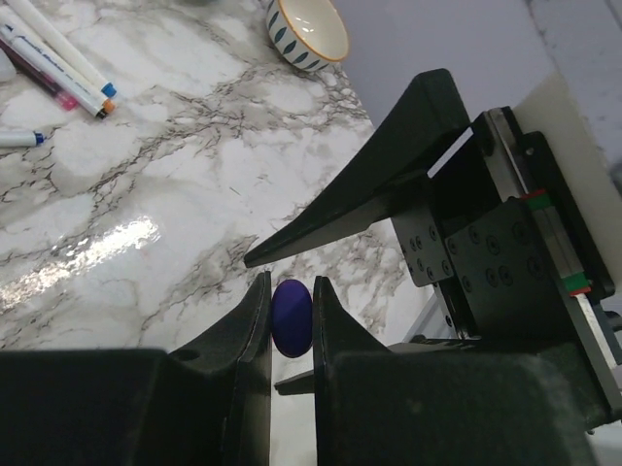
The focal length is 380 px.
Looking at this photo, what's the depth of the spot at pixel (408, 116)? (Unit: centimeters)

The camera is 11.9 cm from the spot at pixel (408, 116).

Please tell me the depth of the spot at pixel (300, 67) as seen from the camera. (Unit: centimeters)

I'd estimate 46.4 cm.

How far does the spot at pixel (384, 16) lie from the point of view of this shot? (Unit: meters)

The spot at pixel (384, 16) sits about 0.542 m away.

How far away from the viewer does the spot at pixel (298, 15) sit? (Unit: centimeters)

Approximately 45.1 cm.

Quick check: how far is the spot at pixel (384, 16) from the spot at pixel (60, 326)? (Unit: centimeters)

Around 54.7 cm, point to point.

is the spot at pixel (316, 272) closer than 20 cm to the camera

no

